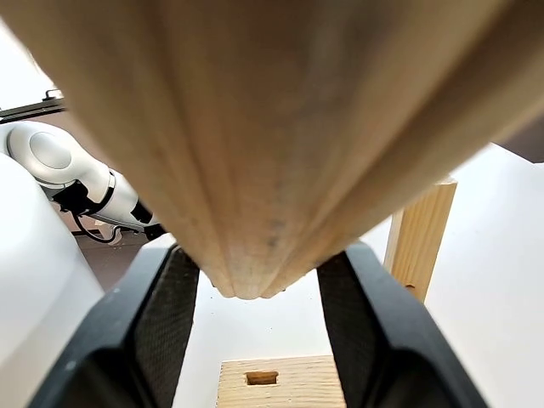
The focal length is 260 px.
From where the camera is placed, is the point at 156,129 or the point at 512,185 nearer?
the point at 156,129

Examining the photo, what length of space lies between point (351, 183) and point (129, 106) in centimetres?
4.0

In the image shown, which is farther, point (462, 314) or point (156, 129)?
point (462, 314)

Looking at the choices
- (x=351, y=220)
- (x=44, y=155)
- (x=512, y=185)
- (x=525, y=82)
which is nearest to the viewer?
(x=525, y=82)

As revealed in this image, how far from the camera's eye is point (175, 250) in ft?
0.254

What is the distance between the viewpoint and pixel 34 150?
271mm

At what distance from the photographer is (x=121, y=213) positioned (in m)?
0.371

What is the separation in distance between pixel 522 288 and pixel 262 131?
0.485 m

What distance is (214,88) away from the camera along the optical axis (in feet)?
0.122

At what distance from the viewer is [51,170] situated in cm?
28.6

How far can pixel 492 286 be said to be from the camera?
1.194 ft

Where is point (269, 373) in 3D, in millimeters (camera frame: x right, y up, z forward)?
(2, -178, 296)

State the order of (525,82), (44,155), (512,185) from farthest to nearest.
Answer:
(512,185) → (44,155) → (525,82)

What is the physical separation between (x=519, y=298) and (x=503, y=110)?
444 mm

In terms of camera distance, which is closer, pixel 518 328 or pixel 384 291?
pixel 384 291

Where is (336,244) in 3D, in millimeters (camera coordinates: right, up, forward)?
(19, -7, 69)

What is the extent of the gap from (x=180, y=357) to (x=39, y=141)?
0.317m

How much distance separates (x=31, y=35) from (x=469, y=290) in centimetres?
47.8

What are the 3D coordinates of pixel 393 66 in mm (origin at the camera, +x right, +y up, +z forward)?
(18, 21, 36)

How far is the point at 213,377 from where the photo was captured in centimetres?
32.4

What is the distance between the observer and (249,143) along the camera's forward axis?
42 mm

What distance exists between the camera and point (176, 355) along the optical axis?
2.92 inches
